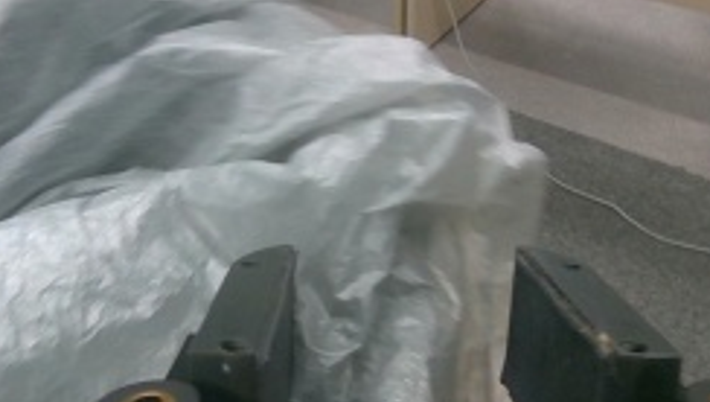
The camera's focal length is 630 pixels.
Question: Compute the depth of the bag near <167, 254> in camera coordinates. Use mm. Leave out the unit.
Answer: 122

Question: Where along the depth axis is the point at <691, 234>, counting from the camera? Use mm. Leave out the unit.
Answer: 1322

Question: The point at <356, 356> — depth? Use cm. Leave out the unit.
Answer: 10

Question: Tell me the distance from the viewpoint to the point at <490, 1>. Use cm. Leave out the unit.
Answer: 206

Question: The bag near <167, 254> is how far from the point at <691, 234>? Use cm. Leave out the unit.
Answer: 141

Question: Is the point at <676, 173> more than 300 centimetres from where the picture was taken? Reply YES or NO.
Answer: NO.

